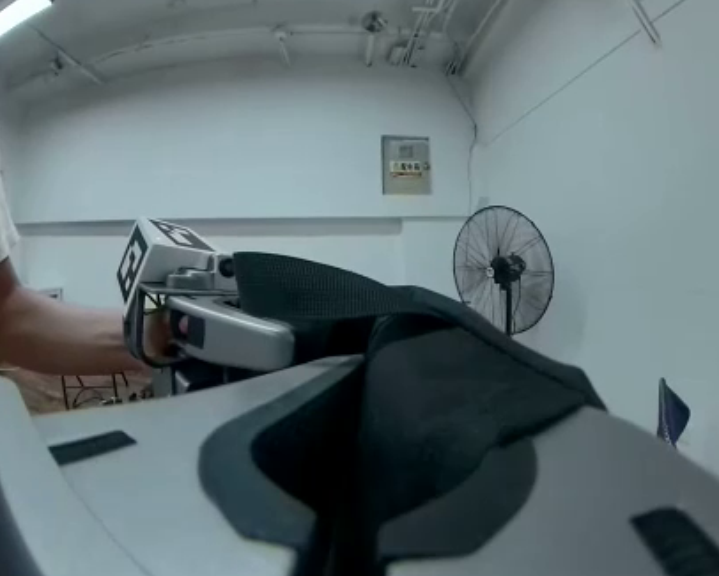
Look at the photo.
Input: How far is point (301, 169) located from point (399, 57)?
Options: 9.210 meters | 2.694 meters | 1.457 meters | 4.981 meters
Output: 1.457 meters
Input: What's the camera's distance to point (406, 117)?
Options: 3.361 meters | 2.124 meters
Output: 2.124 meters
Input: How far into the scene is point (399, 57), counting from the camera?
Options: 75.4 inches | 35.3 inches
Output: 75.4 inches
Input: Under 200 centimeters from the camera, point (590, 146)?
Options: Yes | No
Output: Yes
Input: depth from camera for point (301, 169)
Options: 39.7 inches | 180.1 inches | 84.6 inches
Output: 84.6 inches
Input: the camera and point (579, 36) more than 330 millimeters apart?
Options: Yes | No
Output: Yes
